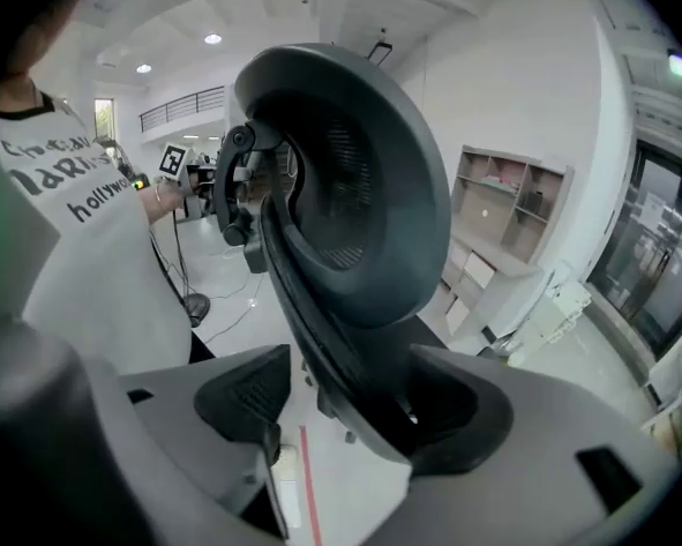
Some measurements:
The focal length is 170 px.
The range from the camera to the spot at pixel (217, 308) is 1330mm.
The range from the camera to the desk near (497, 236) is 1022mm.
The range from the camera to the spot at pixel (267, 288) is 1501mm.
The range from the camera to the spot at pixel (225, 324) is 1233mm.
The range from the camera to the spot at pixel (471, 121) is 977mm.
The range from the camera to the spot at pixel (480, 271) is 846mm.
